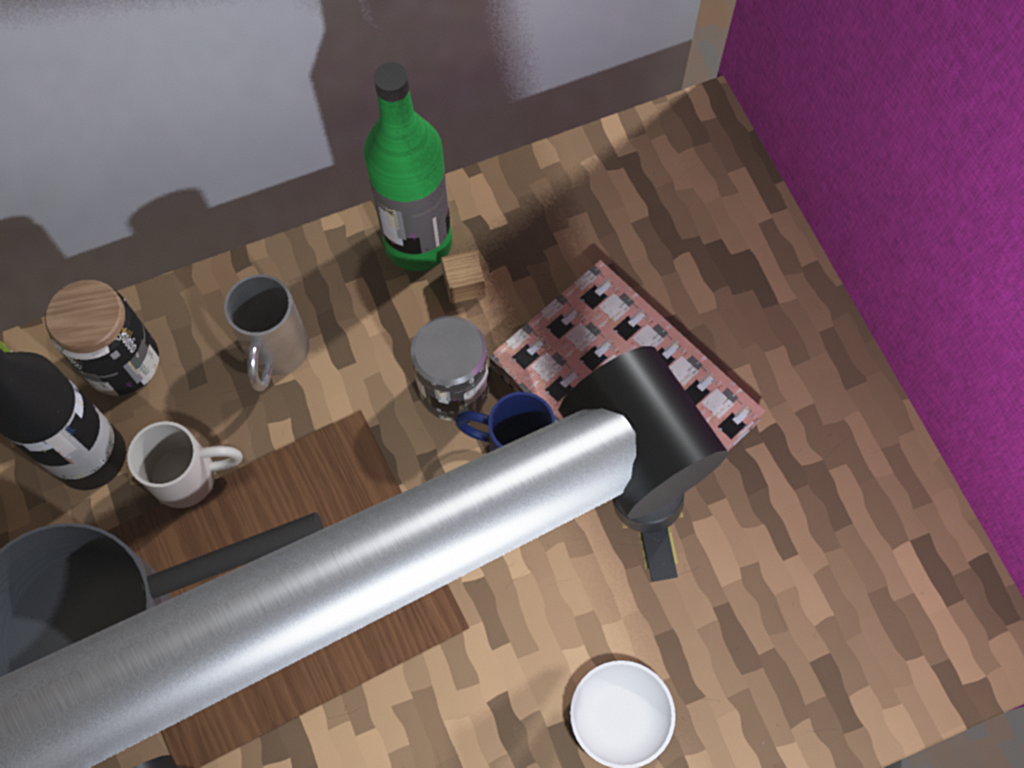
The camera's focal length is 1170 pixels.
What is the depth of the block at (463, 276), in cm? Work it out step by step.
Actual span ≈ 5.1 cm
Opposite edges: (458, 254), (469, 299)
Span in the image = √((469 - 458)² + (299 - 254)²) = 46 px
Distance from the camera = focal length · actual span / span in the image = 1170 · 5.1 / 46 = 129.7 cm
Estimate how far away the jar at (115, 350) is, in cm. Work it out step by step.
Actual span ≈ 13.4 cm
Opposite edges: (59, 290), (146, 383)
Span in the image = √((146 - 59)² + (383 - 290)²) = 127 px
Distance from the camera = focal length · actual span / span in the image = 1170 · 13.4 / 127 = 123.4 cm
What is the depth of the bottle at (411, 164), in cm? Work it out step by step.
Actual span ≈ 7.3 cm
Opposite edges: (368, 174), (442, 158)
Span in the image = √((442 - 368)² + (174 - 158)²) = 76 px
Distance from the camera = focal length · actual span / span in the image = 1170 · 7.3 / 76 = 112.4 cm
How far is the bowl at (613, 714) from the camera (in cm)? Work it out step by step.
Actual span ≈ 9.7 cm
Opposite edges: (571, 714), (674, 714)
Span in the image = 674 - 571 = 103 px
Distance from the camera = focal length · actual span / span in the image = 1170 · 9.7 / 103 = 110.2 cm
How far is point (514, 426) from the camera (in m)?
1.22
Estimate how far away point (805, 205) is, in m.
1.30
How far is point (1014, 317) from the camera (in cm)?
99.1
